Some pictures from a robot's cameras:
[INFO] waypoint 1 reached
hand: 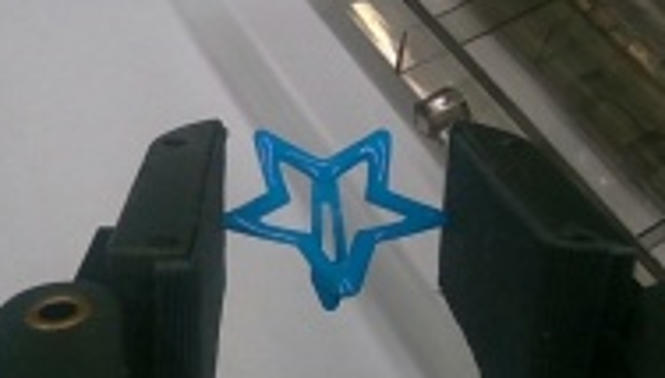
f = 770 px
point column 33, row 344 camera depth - 6 centimetres
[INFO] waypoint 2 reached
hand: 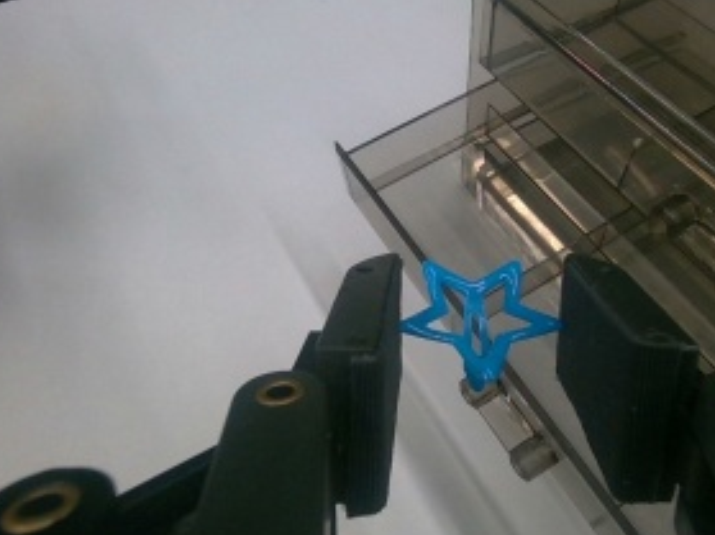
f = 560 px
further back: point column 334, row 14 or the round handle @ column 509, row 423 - point column 334, row 14
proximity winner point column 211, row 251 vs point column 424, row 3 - point column 211, row 251
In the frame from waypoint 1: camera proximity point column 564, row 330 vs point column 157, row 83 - point column 564, row 330
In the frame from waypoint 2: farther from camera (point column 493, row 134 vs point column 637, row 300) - point column 493, row 134
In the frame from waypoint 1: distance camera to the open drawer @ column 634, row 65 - 22 centimetres
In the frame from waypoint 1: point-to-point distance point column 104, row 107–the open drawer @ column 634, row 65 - 16 centimetres
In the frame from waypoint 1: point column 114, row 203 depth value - 22 centimetres
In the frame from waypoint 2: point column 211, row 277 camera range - 26 centimetres
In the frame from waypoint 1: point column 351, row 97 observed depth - 25 centimetres
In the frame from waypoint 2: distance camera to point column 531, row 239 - 23 centimetres
